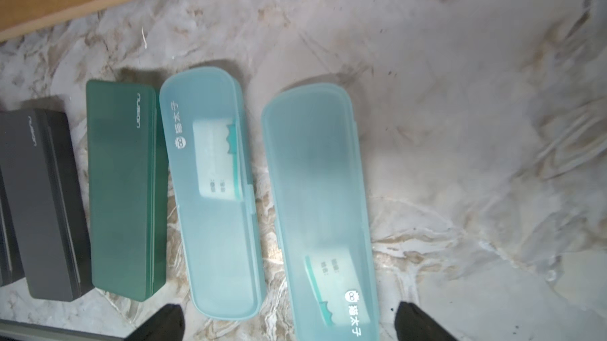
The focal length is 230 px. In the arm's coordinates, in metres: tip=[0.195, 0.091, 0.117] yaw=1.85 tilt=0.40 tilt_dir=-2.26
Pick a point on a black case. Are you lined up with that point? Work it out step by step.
Black case: at (32, 137)
Going straight down, the gripper lands at: (320, 233)
Offset right in the picture: about -0.288 m
Offset up in the picture: about 0.074 m
Picture right, in the arm's axes = (cos(yaw), sin(yaw)) = (cos(1.85), sin(1.85)) = (-0.276, 0.961)
Picture up, in the arm's axes = (-sin(yaw), cos(yaw)) = (-0.961, -0.276)
Move = offset right * picture right + offset up * picture up = -0.288 * (-0.276, 0.961) + 0.074 * (-0.961, -0.276) = (0.008, -0.297) m
Goal = tip + move = (0.195, 0.091) + (0.008, -0.297) = (0.203, -0.206) m
Distance to move = sqrt(0.008^2 + (-0.297)^2) = 0.297 m
Lined up (within 0.02 m)? 0.297 >= 0.02, so no
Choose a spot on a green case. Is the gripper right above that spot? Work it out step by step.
Green case: at (126, 143)
Going straight down, the gripper lands at: (320, 233)
Offset right in the picture: about -0.175 m
Offset up in the picture: about 0.070 m
Picture right, in the arm's axes = (cos(yaw), sin(yaw)) = (cos(1.85), sin(1.85)) = (-0.276, 0.961)
Picture up, in the arm's axes = (-sin(yaw), cos(yaw)) = (-0.961, -0.276)
Move = offset right * picture right + offset up * picture up = -0.175 * (-0.276, 0.961) + 0.070 * (-0.961, -0.276) = (-0.019, -0.187) m
Goal = tip + move = (0.195, 0.091) + (-0.019, -0.187) = (0.176, -0.096) m
Distance to move = sqrt((-0.019)^2 + (-0.187)^2) = 0.188 m
Lined up (within 0.02 m)? 0.188 >= 0.02, so no
